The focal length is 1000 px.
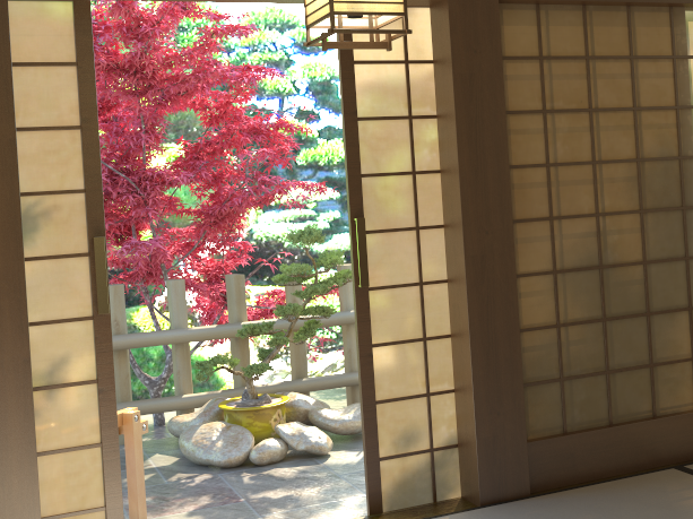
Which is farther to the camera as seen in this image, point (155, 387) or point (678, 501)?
point (155, 387)

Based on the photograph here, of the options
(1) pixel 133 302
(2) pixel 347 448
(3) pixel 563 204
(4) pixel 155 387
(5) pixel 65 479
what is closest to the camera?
(5) pixel 65 479

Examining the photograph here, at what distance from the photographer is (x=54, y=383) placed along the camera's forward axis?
4.01 metres

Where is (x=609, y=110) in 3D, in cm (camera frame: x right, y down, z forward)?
(126, -71, 470)

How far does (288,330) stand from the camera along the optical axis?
6385 mm

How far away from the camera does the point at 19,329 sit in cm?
376

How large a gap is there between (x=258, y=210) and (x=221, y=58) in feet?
5.37

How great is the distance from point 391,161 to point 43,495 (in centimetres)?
196

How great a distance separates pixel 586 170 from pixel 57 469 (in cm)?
264

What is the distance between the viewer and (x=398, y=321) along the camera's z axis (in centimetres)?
449

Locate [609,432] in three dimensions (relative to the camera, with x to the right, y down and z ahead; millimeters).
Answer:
(1238, 812, 4698)

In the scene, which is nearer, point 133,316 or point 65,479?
point 65,479

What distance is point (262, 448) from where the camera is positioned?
581 centimetres

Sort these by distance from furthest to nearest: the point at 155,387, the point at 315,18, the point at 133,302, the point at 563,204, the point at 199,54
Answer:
the point at 133,302
the point at 155,387
the point at 199,54
the point at 563,204
the point at 315,18

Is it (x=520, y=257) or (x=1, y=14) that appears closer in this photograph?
(x=1, y=14)

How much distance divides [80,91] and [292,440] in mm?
2666

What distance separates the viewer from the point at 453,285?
448cm

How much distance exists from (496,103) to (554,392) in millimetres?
1368

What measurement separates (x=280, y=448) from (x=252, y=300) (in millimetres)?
4873

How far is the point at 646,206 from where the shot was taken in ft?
15.7

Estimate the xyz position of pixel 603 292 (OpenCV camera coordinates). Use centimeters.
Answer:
(122, 16, 471)

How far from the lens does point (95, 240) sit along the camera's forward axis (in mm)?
3976

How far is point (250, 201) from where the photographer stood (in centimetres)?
721
